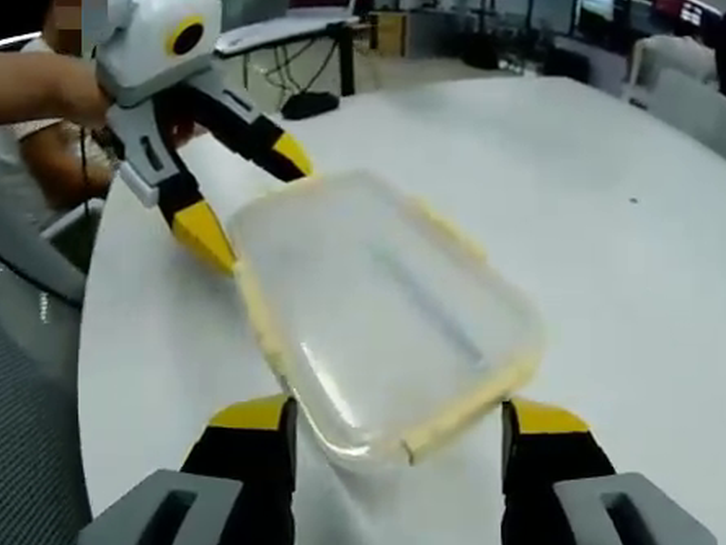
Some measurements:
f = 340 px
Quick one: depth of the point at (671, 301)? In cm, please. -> 21.0cm
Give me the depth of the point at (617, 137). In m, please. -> 0.458m
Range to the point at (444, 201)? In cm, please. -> 32.2cm
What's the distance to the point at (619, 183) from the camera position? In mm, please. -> 343mm
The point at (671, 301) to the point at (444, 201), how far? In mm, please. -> 239mm
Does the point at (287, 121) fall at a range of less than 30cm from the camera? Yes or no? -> no
